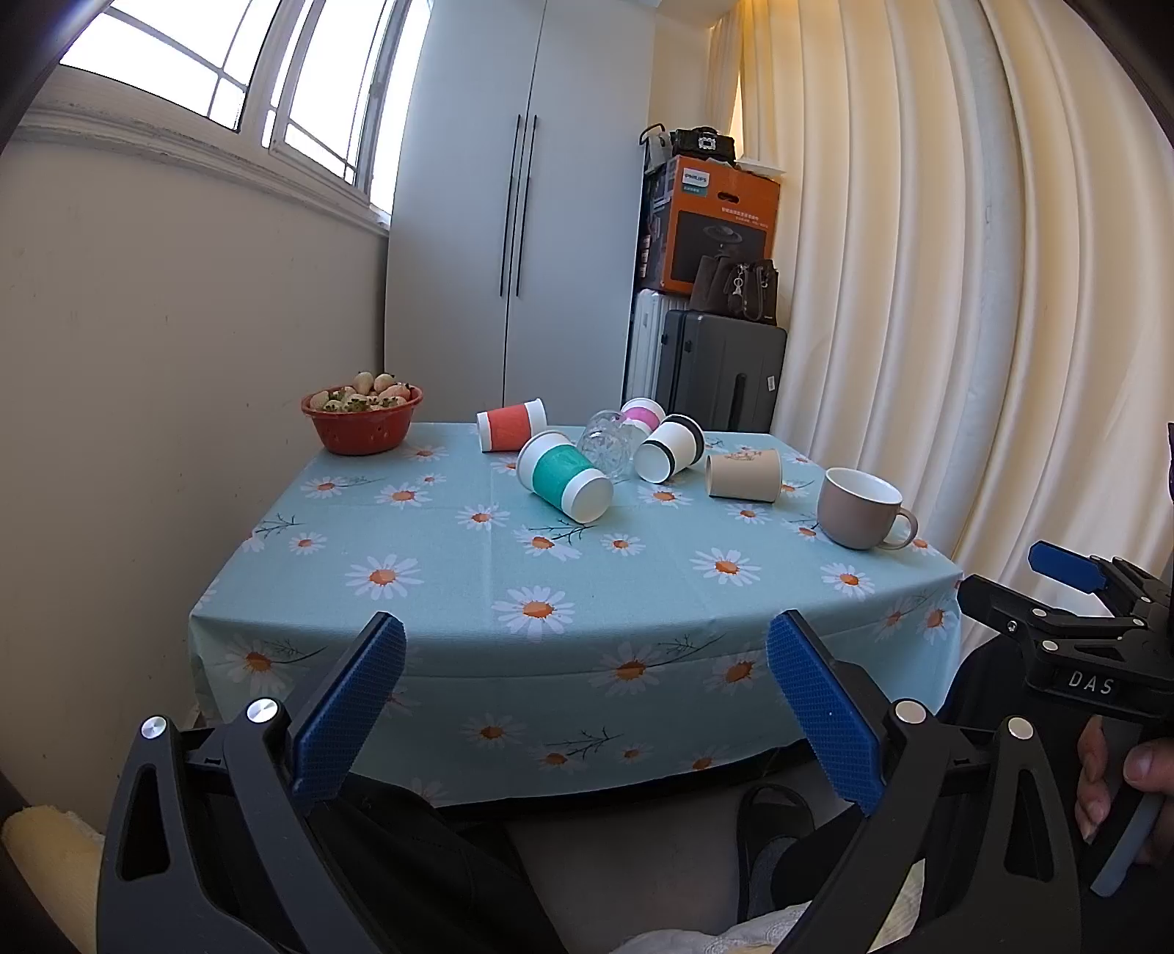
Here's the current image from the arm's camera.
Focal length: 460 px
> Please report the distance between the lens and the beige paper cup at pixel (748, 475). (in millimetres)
Around 532 millimetres
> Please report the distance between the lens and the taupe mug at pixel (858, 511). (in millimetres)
Around 431 millimetres
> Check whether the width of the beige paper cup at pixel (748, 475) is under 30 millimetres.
No
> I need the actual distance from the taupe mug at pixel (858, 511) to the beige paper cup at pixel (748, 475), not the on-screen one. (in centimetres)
Around 14.6 centimetres
